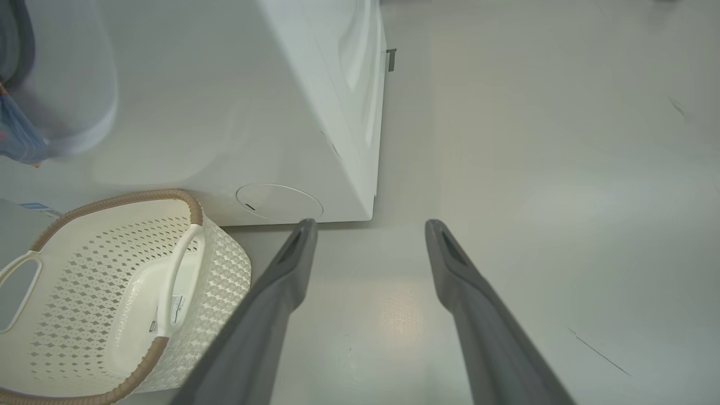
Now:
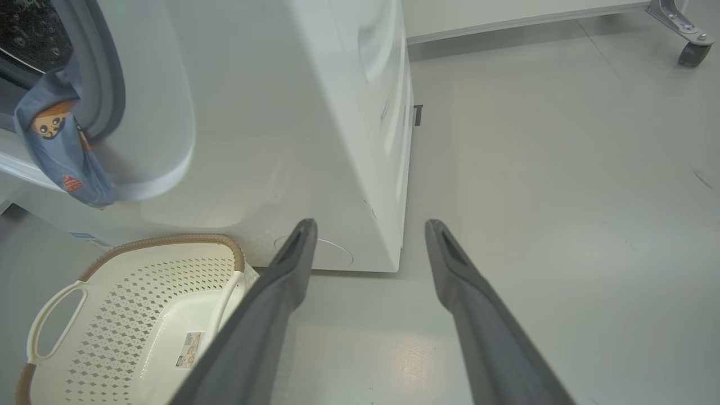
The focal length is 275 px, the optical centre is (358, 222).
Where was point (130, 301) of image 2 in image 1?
[93, 270]
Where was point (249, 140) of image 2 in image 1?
[178, 61]
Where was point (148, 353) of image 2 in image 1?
[120, 322]
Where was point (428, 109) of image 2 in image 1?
[401, 52]
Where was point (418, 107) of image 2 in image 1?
[391, 51]
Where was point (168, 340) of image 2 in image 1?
[139, 307]
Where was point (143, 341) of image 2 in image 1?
[113, 310]
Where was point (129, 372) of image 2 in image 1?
[101, 342]
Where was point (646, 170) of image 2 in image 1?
[624, 105]
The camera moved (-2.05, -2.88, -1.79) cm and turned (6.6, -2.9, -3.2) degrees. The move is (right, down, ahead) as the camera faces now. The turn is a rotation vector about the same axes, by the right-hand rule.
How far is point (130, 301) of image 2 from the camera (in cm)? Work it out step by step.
Same point in image 1: (93, 270)
Lens distortion: too large to triangulate
Depth ≈ 43.8 cm
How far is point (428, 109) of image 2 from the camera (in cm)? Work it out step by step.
Same point in image 1: (401, 52)
Lens distortion: small
Corrected for the turn = (401, 52) rotated by (-6.6, 2.9, 3.2) degrees = (420, 94)
Disparity in y = 94 - 109 = -15 px
Pixels from centre = 94 - 222 = -128 px
Depth = (focal length * move down - pixels from centre * move ahead) / disparity = (275 * (-2.88) - (-128) * (-1.79)) / (-15) = (-792 - 229.12) / (-15) = -1021.12 / (-15) = 68.1 cm
